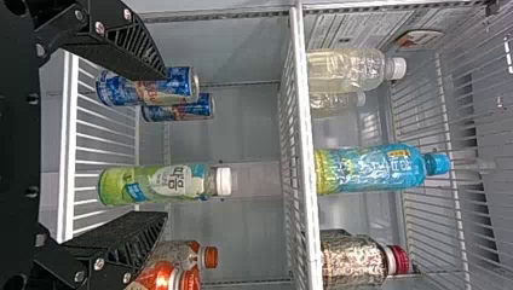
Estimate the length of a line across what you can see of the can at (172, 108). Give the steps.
Real size ≈ 13.5 cm
Endpoints: (141, 111), (213, 105)
Apparent size = √((213 - 141)² + (111 - 105)²) = 72 px
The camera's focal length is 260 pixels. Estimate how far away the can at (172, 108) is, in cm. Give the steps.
Distance from the camera = focal length · real size / apparent size = 260 · 13.5 / 72 = 48.8 cm
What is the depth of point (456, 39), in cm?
45.2
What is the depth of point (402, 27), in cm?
41.9
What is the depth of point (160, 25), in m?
0.379
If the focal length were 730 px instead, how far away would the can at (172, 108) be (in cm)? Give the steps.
Distance from the camera = focal length · real size / apparent size = 730 · 13.5 / 72 = 136.9 cm
